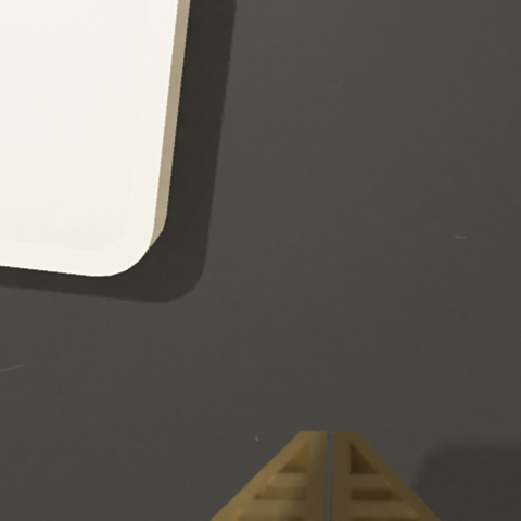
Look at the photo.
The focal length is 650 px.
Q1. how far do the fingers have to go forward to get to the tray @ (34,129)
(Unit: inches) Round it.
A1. 5 in ahead.

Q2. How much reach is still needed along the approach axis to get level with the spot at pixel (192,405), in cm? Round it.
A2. I'd say 11 cm.

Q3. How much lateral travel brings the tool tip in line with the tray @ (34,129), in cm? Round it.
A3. About 10 cm left, I think.

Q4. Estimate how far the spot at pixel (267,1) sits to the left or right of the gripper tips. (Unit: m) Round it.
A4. That's 0.02 m left.

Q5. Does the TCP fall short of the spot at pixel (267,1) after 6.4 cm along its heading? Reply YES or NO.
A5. YES

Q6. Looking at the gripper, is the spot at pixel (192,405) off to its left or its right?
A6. Left, that's it.

